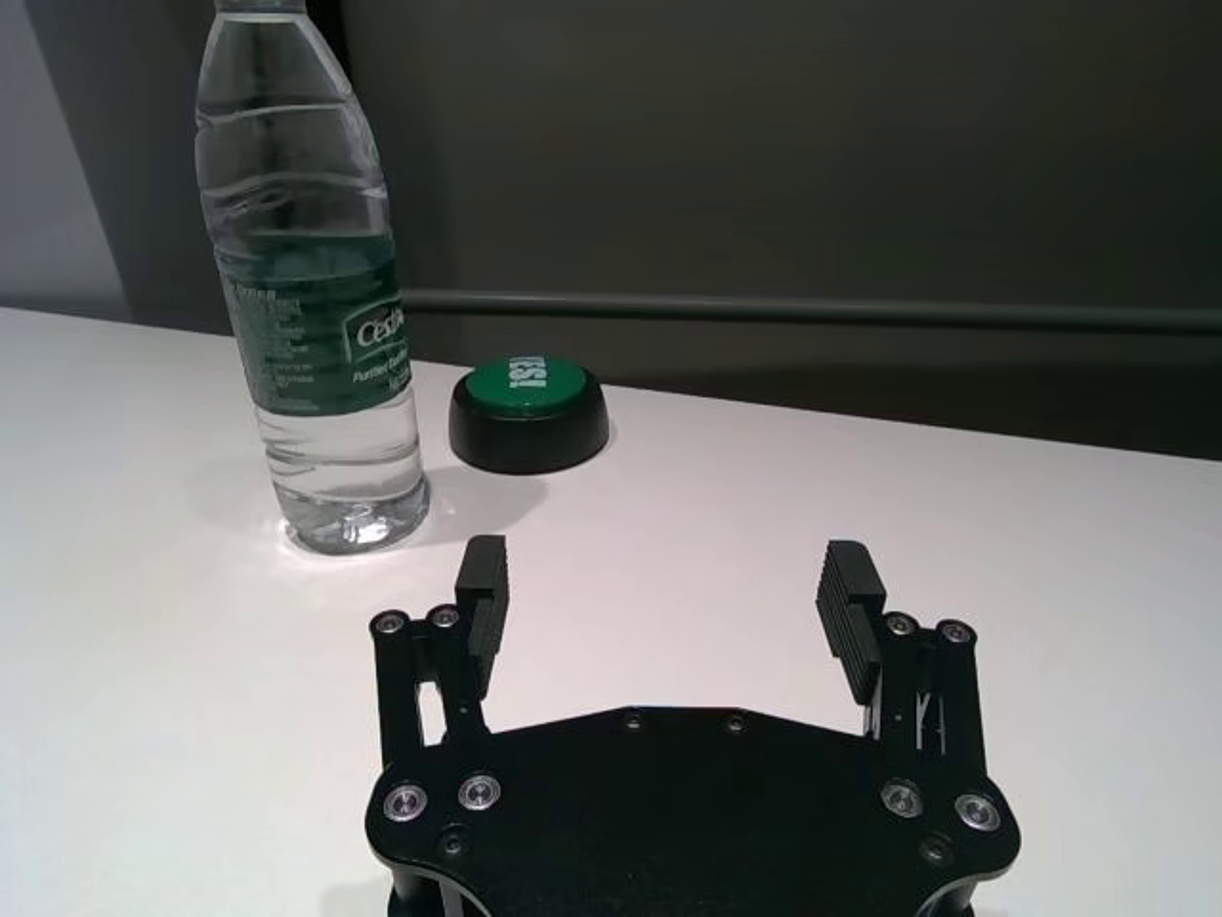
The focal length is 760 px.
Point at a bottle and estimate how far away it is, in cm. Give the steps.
Position in the image: (317, 323)
Opposite edges: (223, 287), (394, 259)
Apparent span = √((394 − 223)² + (287 − 259)²) = 173 px
Physical span ≈ 5.9 cm
Depth = focal length × physical span ÷ apparent span = 760 × 5.9 ÷ 173 = 25.9 cm
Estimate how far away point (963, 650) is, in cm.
13.4
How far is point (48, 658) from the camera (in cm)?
26.1
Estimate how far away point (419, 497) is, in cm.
32.8
